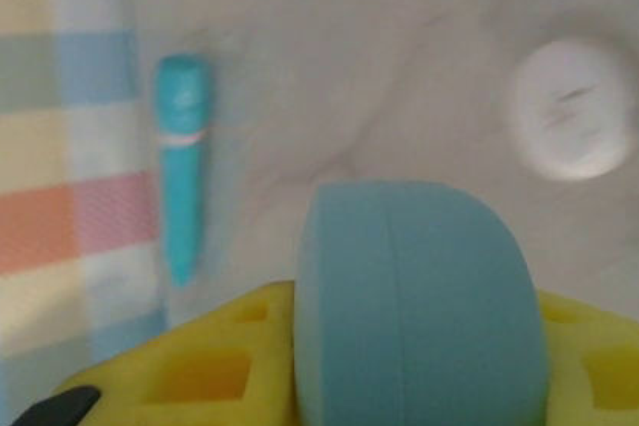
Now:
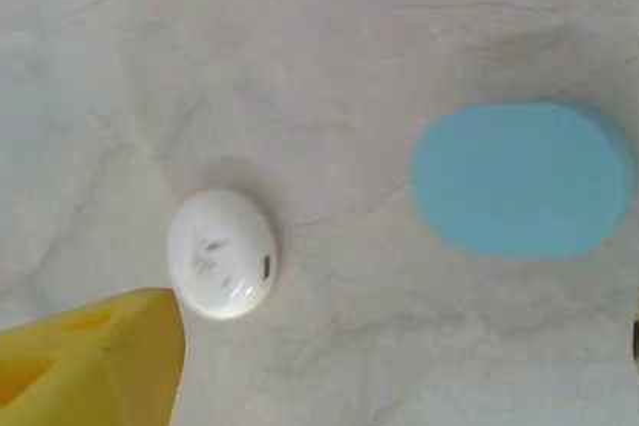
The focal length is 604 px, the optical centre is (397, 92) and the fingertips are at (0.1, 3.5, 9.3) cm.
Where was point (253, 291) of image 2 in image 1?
[617, 145]
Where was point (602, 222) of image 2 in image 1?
out of view
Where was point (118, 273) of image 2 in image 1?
[439, 144]
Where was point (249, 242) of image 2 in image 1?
[608, 93]
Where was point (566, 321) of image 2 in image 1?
out of view
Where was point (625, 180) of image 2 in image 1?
out of view
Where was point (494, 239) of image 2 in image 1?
out of view
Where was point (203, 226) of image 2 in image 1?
[557, 75]
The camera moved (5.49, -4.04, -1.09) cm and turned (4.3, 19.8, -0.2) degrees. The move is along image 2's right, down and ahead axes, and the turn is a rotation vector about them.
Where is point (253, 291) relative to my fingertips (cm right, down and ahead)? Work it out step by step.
In image 1: (617, 145)
Lens distortion: small
Without the rotation = (617, 145) rotated by (-4.3, -19.8, 0.2) degrees = (400, 187)
Parallax in x = 400 - 253 = 147 px
Pixels from centre = 400 - 397 = 3 px
Depth = (focal length * move right - pixels from centre * move ahead) / parallax = (604 * 5.49 - 3 * (-1.09)) / 147 = (3315.96 - (-3.27)) / 147 = 3319.23 / 147 = 22.6 cm
Right of the camera = (x - centre x) * depth / focal length = (253 - 397) * 22.6 / 604 = -5.4 cm
Down from the camera = (y - centre y) * depth / focal length = (291 - 92) * 22.6 / 604 = 7.4 cm
Offset = (right, down, depth) - fingertips = (-5.4, 7.4, 22.6) - (0.1, 3.5, 9.3) = (-5.5, 3.9, 13.3) cm
Would closing now pinch that exact spot? no
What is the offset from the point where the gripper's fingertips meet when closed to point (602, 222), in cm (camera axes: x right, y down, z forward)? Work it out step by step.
In image 1: out of view, so can't triangulate
Estimated depth ~ 14.5 cm
Right of the camera = (x - centre x) * depth / focal length = (602 - 397) * 14.5 / 604 = 4.9 cm
Down from the camera = (y - centre y) * depth / focal length = (222 - 92) * 14.5 / 604 = 3.1 cm
Offset = (right, down, depth) - fingertips = (4.9, 3.1, 14.5) - (0.1, 3.5, 9.3) = (4.8, -0.4, 5.2) cm
Would closing now pinch that exact spot? no
